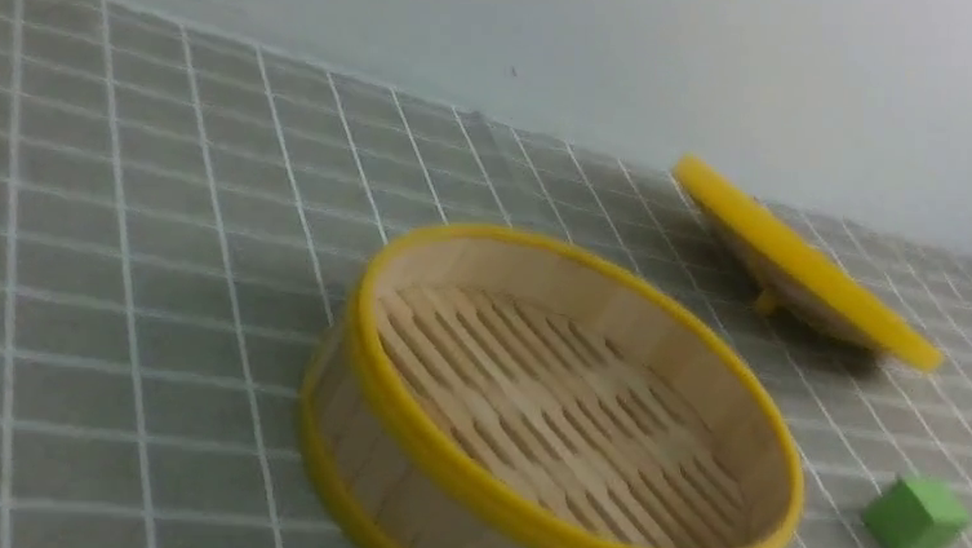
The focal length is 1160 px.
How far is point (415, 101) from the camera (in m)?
0.73
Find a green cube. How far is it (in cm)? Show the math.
Pixel: (915, 517)
Edge pixels: (884, 547), (949, 488)
Span in the image = √((949 − 884)² + (547 − 488)²) = 88 px
Physical span ≈ 4.6 cm
Distance from the camera = focal length × physical span / span in the image = 1160 × 4.6 / 88 = 60.6 cm
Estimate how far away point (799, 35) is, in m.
0.79
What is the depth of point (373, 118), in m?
0.69
